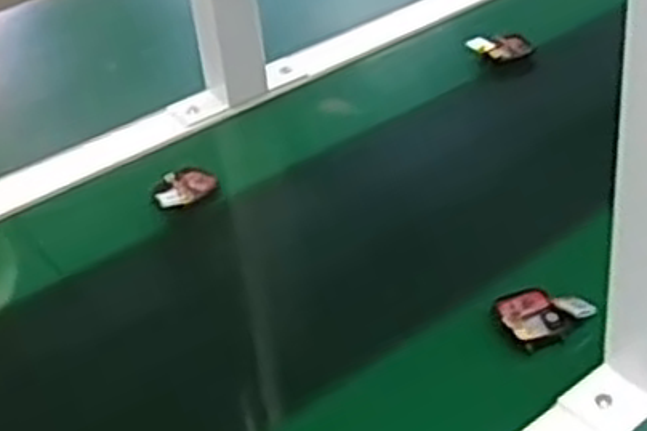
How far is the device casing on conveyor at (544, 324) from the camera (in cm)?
64.4
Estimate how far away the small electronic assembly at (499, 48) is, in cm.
92.7
